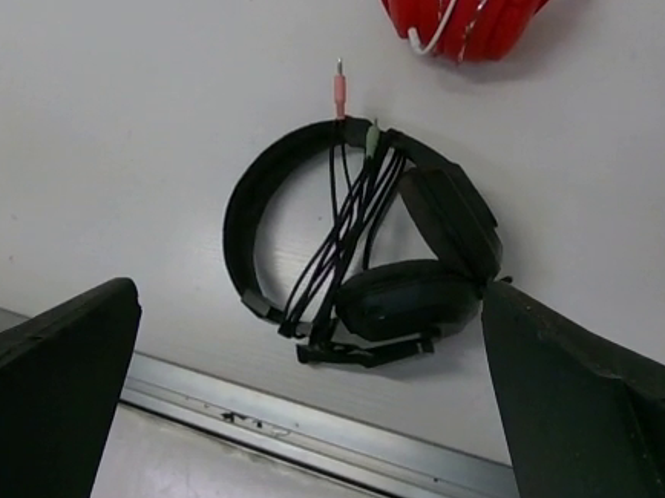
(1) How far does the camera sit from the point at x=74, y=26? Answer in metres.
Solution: About 0.599 metres from the camera.
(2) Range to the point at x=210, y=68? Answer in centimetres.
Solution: 53.5 centimetres or so.
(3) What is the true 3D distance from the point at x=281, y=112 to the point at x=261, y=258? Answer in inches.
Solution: I get 4.9 inches.
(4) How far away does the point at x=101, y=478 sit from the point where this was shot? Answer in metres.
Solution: 0.472 metres from the camera.
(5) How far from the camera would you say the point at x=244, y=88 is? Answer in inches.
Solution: Depth: 20.4 inches.
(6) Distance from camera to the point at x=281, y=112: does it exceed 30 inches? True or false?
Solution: false
